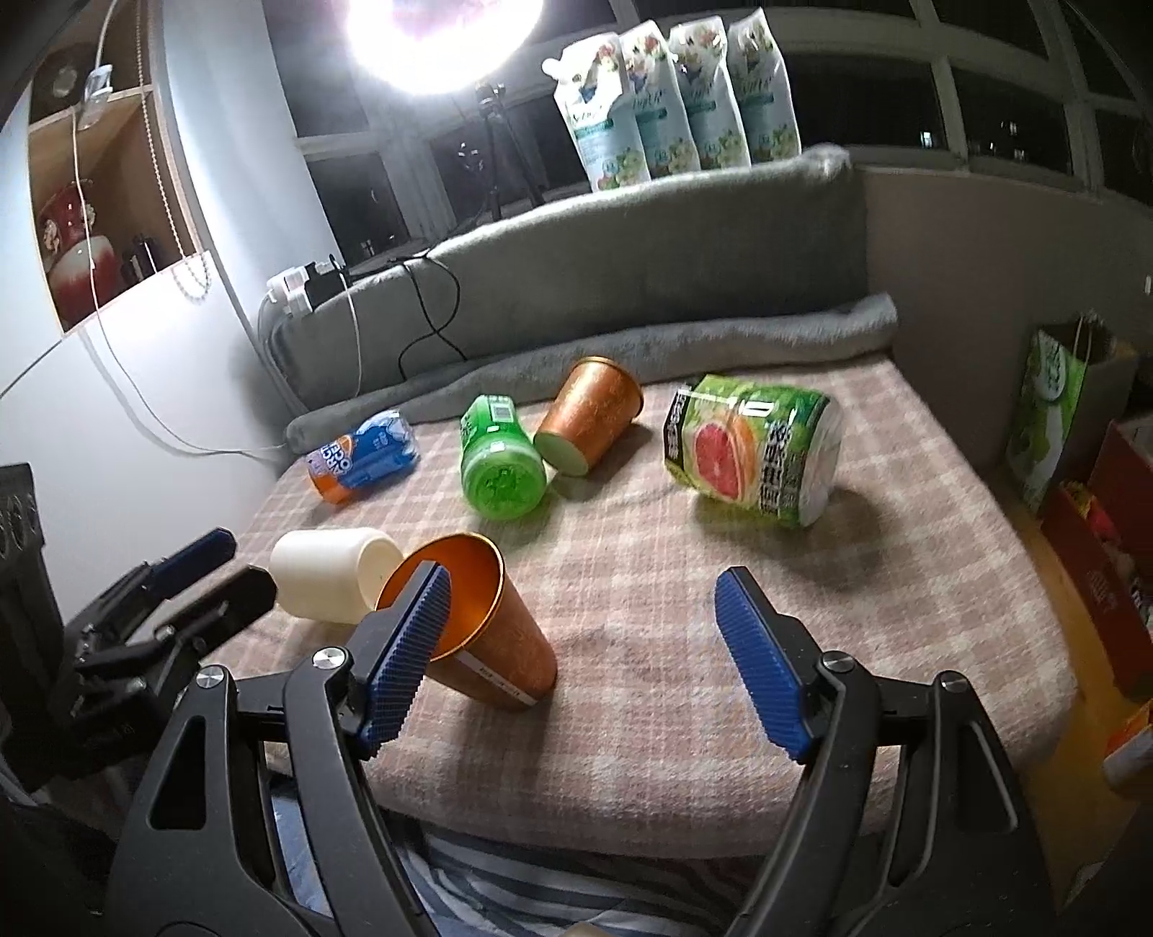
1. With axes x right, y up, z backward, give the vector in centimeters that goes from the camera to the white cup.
[-15.9, -7.7, -24.9]
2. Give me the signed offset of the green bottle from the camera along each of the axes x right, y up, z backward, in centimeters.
[-5.6, -1.1, -32.1]
